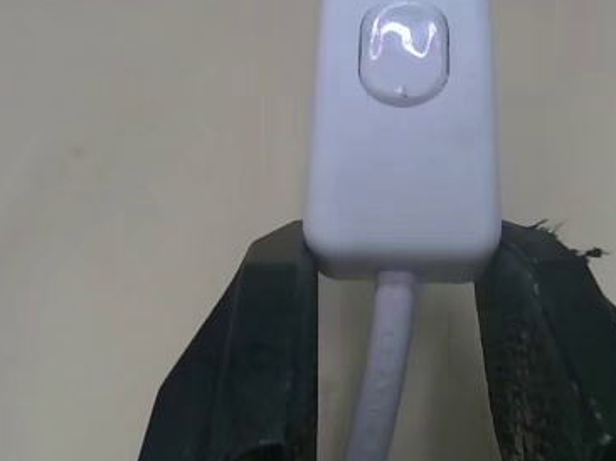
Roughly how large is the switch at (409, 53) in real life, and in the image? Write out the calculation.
True span: about 1.2 cm
Edges: (359, 53), (448, 53)
Apparent span = 448 - 359 = 89 px
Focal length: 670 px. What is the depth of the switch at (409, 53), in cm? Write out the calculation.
Depth = focal length * true span / apparent span = 670 * 1.2 / 89 = 9.0 cm
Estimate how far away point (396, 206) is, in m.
0.08
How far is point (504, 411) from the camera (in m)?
0.08
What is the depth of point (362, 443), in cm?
7.7
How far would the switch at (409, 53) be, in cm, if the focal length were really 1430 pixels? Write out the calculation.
Depth = focal length * true span / apparent span = 1430 * 1.2 / 89 = 19.3 cm
